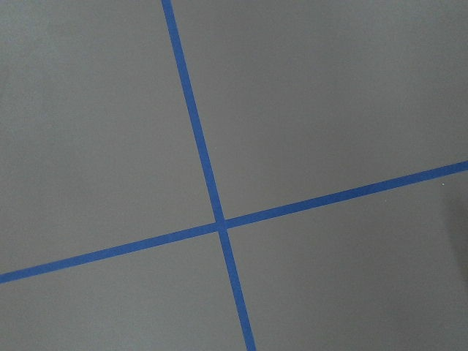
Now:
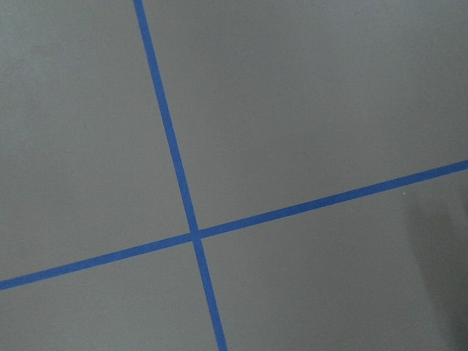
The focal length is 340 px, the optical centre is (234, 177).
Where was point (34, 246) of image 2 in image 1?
[55, 234]
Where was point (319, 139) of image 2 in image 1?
[353, 125]
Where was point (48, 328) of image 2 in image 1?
[70, 319]
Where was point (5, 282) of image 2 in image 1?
[25, 271]
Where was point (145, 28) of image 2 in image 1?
[168, 6]
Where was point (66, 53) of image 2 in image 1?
[85, 32]
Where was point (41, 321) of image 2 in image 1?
[62, 311]
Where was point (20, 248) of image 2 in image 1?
[40, 236]
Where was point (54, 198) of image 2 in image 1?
[74, 185]
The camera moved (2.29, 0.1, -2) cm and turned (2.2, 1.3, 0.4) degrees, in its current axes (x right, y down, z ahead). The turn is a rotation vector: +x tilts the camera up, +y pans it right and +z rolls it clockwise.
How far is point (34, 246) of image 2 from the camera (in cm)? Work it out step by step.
Match in image 1: (55, 234)
Lens distortion: small
Without the rotation = (55, 234) rotated by (-2.2, -1.3, -0.4) degrees = (44, 250)
Parallax in x = 44 - 34 = 10 px
Pixels from centre = 44 - 234 = -190 px
Depth = (focal length * move right - pixels from centre * move ahead) / parallax = (340 * 2.29 - (-190) * (-2)) / 10 = (778.6 - 380) / 10 = 398.6 / 10 = 39.9 cm
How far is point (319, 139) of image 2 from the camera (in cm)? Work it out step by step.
Match in image 1: (353, 125)
Lens distortion: small
Without the rotation = (353, 125) rotated by (-2.2, -1.3, -0.4) degrees = (344, 138)
Parallax in x = 344 - 319 = 25 px
Pixels from centre = 344 - 234 = 110 px
Depth = (focal length * move right - pixels from centre * move ahead) / parallax = (340 * 2.29 - 110 * (-2)) / 25 = (778.6 - (-220)) / 25 = 998.6 / 25 = 39.9 cm
